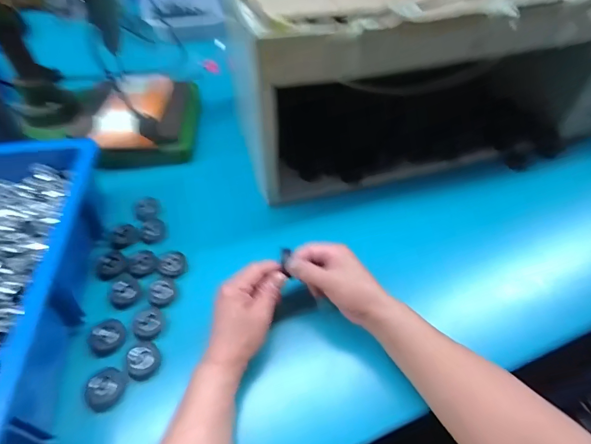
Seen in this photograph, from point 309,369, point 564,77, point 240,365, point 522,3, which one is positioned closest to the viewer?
point 240,365

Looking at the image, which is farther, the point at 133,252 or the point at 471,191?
the point at 471,191

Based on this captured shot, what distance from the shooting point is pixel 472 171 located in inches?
28.57

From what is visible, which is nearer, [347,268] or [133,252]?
[347,268]

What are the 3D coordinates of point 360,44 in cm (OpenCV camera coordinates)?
(7.8, -21.2, 41.3)

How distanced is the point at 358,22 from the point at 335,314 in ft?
1.176

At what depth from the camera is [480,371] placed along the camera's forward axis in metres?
0.360

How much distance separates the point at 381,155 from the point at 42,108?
604mm

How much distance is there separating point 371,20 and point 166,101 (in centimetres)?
41.7

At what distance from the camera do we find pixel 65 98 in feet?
2.141

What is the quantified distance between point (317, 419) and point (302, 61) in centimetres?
40.1

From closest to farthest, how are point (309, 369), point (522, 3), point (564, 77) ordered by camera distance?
point (309, 369) < point (522, 3) < point (564, 77)

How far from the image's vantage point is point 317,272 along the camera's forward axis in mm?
426

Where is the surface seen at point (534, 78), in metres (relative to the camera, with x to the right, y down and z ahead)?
(0.468, -0.282, 0.675)

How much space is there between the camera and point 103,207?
540 millimetres

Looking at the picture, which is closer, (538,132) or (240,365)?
(240,365)

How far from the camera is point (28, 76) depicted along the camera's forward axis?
61.8 centimetres

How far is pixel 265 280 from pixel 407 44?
13.09 inches

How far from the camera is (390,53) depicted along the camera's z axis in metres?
0.430

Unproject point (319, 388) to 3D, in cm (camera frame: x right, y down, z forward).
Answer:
(2.8, 18.6, 43.1)

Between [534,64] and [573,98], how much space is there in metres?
0.101

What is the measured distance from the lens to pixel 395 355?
40.5 centimetres

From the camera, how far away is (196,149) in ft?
2.195
